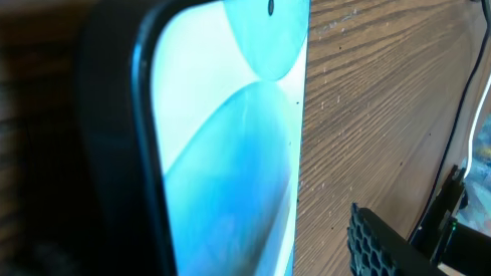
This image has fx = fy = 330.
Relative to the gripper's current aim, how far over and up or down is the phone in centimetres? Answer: Left: 1.4 centimeters, then up: 5.6 centimeters
